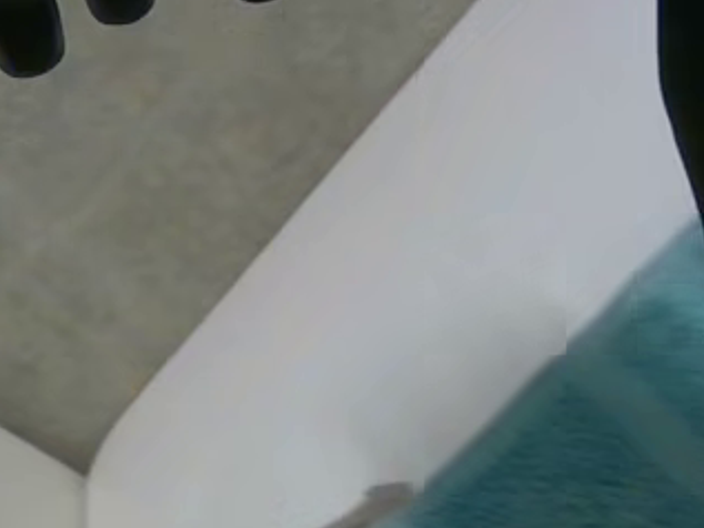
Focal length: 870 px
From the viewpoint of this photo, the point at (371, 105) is 64 centimetres away.
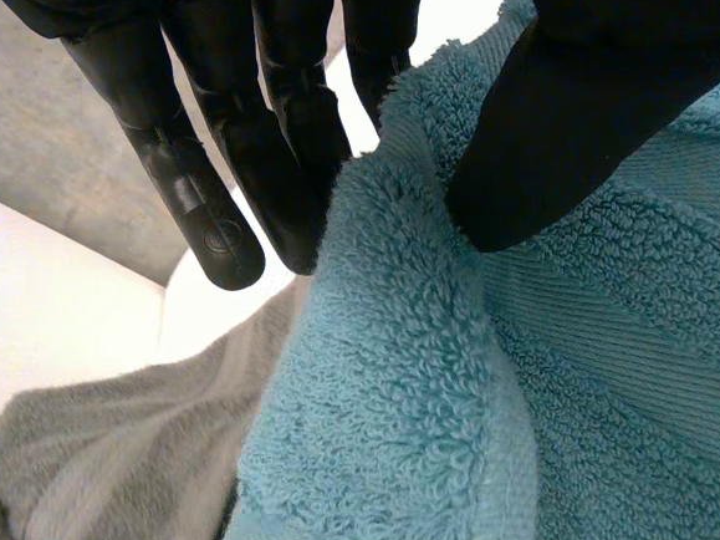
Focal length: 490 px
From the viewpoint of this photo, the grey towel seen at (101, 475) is 23 centimetres away.
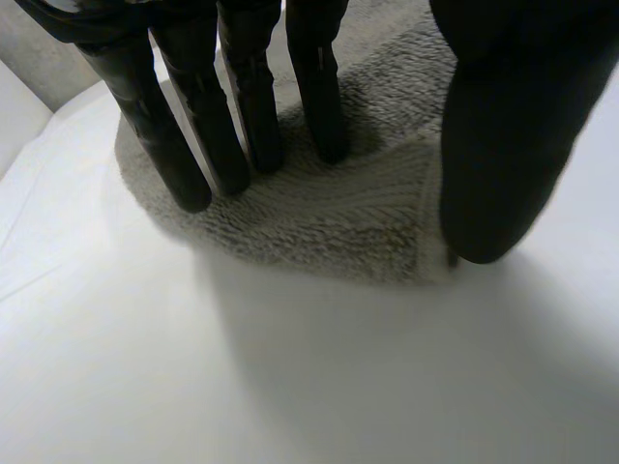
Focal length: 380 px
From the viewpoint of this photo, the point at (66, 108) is 61 centimetres away.
